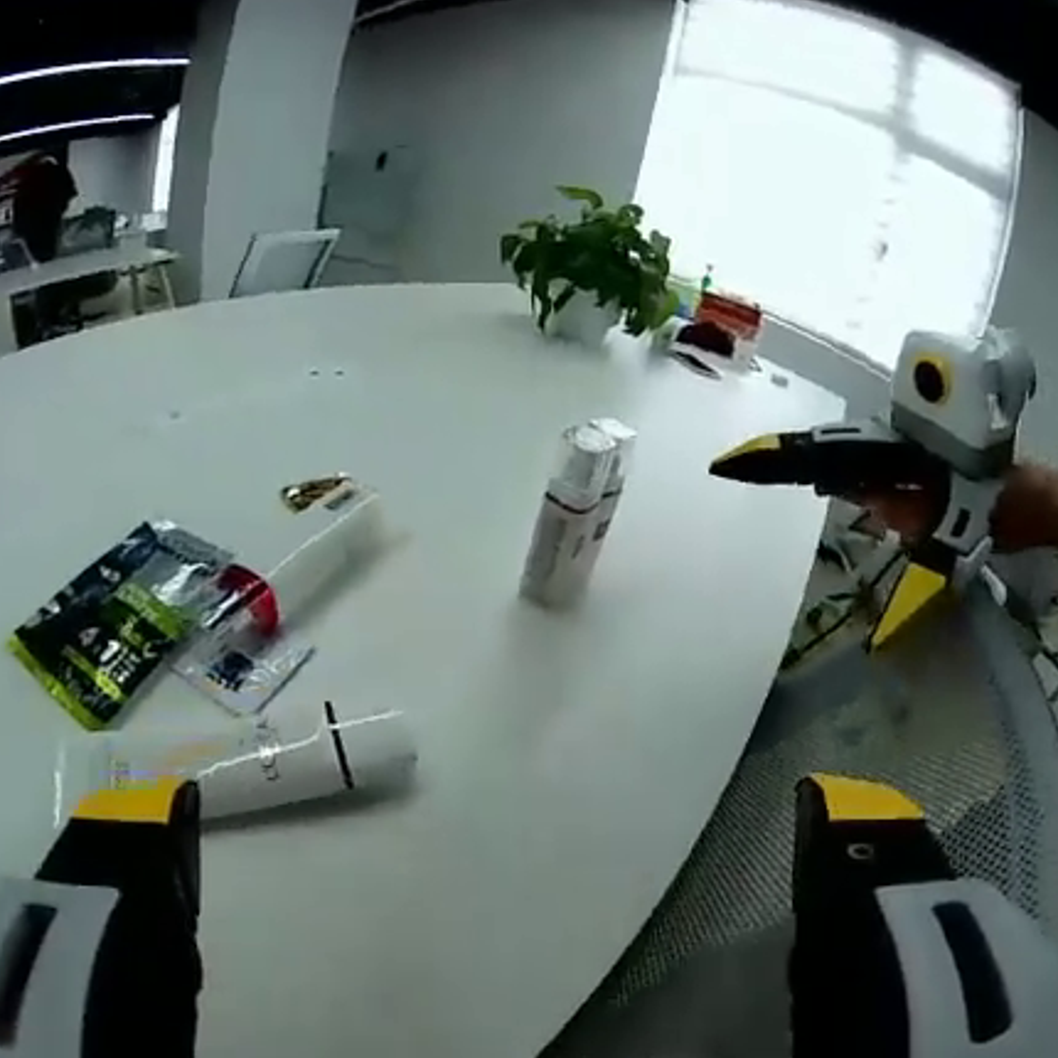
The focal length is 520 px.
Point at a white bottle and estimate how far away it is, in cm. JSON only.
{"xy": [557, 567], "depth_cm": 32.9}
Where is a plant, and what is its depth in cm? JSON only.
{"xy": [601, 257], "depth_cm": 88.1}
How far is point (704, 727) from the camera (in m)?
0.292
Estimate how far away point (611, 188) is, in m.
2.115
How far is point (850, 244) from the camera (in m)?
1.576
